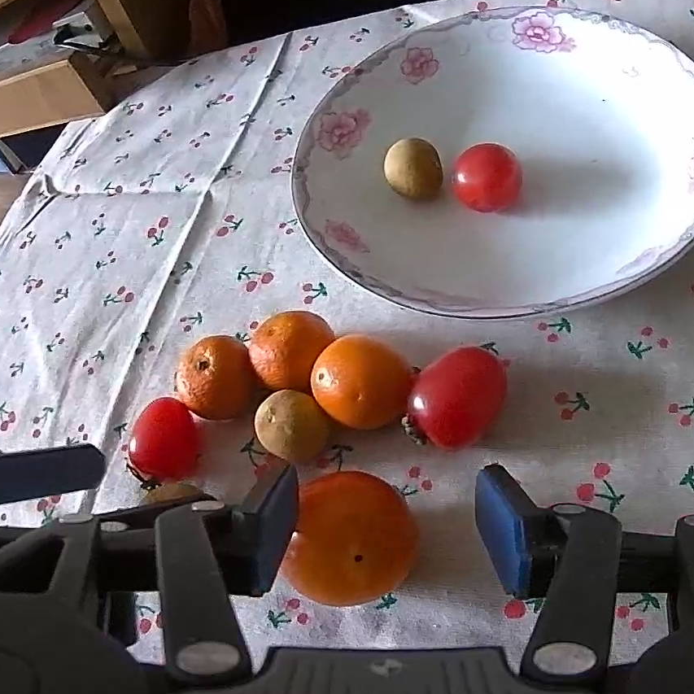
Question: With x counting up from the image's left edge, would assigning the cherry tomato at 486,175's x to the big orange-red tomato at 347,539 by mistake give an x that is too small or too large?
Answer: too large

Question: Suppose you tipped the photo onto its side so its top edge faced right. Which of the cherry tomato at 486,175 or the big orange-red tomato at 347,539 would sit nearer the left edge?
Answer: the big orange-red tomato

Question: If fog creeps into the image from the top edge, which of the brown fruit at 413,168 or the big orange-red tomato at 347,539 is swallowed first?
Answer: the brown fruit

